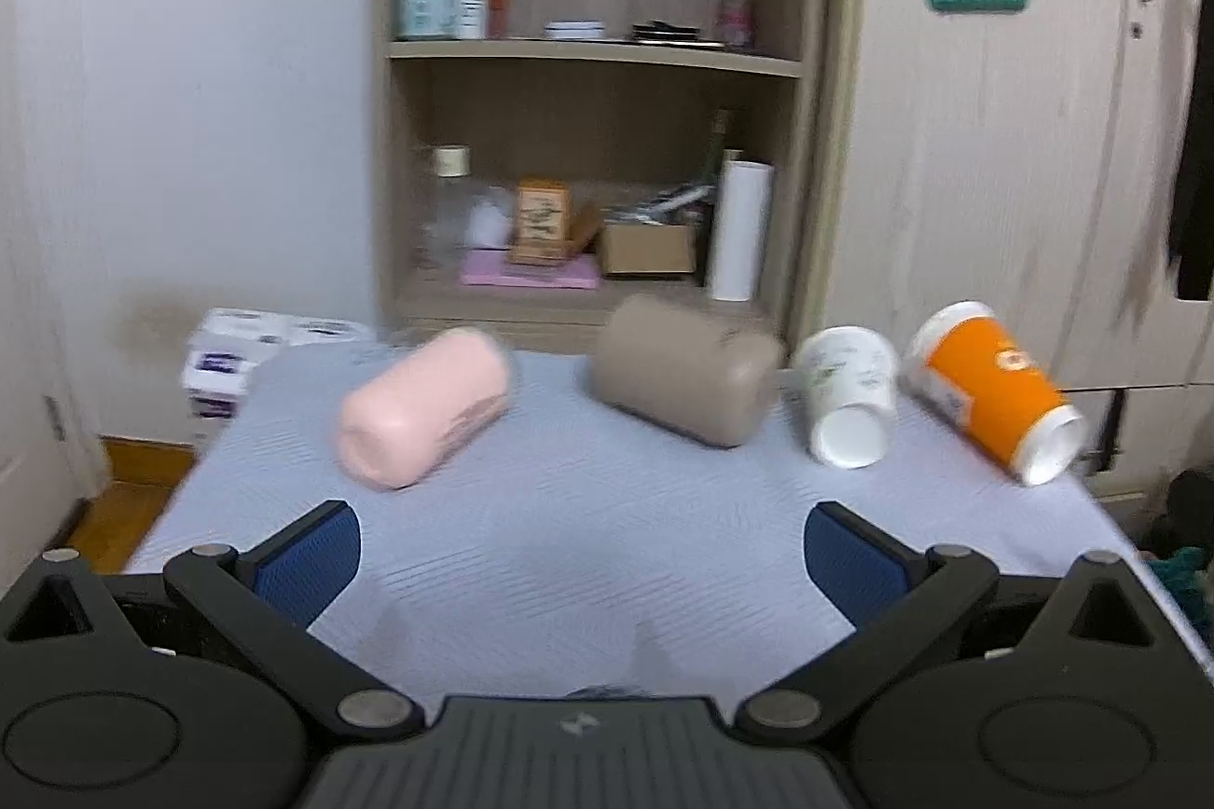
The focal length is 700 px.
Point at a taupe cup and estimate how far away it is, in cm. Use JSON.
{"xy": [688, 366], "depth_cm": 41.5}
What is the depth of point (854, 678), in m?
0.063
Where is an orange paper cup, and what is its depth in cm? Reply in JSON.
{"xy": [989, 390], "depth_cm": 42.1}
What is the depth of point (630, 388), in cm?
44.0
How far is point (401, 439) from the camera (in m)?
0.355
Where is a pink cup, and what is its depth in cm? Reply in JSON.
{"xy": [424, 406], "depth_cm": 37.0}
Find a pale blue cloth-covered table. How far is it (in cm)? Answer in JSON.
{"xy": [585, 542], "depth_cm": 34.9}
